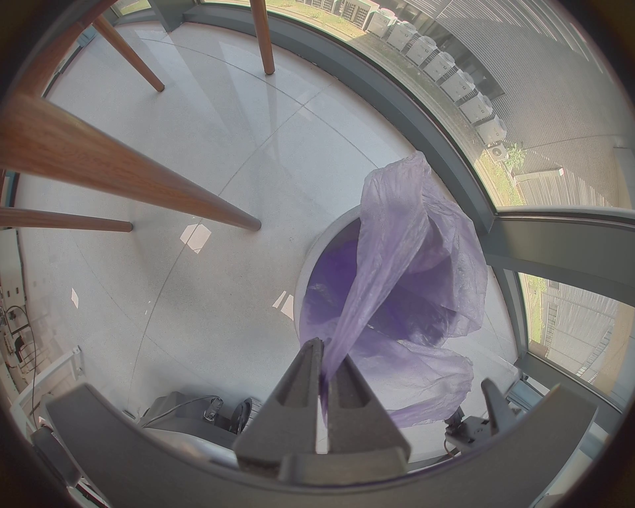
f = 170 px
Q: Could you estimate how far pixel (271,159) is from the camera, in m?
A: 0.346 metres, roughly.
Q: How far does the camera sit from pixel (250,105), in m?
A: Approximately 0.316 metres.
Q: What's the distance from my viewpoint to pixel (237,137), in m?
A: Close to 0.327 metres.
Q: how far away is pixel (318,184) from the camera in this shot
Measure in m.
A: About 0.366 metres from the camera.
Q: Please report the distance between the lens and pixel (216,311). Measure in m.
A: About 0.372 metres from the camera.
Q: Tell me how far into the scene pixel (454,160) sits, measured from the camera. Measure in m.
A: About 0.347 metres from the camera.
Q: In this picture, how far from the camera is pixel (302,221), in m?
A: Looks like 0.373 metres.
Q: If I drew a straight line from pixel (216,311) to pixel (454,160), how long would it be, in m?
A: That's roughly 0.725 metres.
